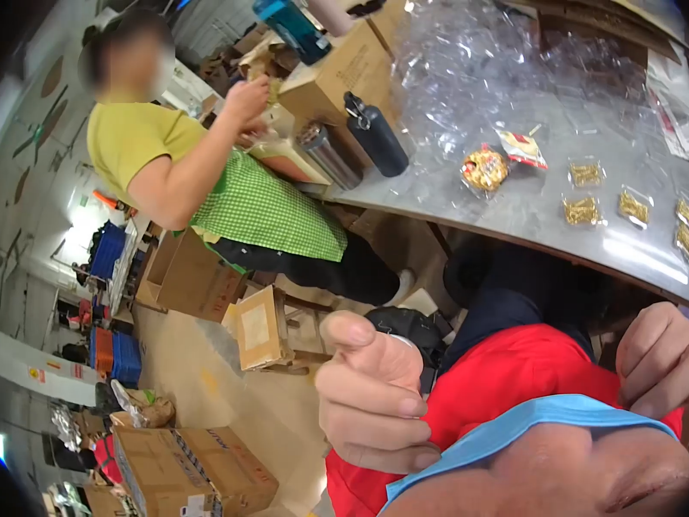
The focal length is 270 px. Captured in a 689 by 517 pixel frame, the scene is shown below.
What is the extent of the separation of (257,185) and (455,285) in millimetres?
875

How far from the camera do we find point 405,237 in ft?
4.378

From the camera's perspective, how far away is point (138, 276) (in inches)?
87.37

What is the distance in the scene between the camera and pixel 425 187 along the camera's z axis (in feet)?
1.659

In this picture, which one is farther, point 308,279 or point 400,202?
point 308,279

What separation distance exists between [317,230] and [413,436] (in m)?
0.625

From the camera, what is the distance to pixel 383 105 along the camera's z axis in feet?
1.818

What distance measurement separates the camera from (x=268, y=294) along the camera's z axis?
107.4cm

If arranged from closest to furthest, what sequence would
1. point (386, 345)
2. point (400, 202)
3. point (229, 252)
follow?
point (386, 345), point (400, 202), point (229, 252)

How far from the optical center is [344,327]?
0.372 feet

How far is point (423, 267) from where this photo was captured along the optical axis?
123.2 centimetres

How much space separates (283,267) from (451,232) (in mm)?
841

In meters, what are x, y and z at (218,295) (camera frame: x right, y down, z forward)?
(-0.698, 0.198, 1.337)

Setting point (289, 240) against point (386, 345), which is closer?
point (386, 345)

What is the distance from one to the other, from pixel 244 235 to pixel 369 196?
0.299 meters

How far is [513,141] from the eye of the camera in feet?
1.275

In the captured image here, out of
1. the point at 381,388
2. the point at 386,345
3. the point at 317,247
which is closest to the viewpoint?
the point at 381,388

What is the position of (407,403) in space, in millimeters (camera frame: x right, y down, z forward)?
(28, 66, 105)

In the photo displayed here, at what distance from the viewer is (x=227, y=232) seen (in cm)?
56.6

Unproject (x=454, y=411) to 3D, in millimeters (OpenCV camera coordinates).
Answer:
(103, 145, 204)

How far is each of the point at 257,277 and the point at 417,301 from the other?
1388 millimetres

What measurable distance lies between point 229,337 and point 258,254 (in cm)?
139.1

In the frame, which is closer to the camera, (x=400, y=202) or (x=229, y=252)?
(x=400, y=202)
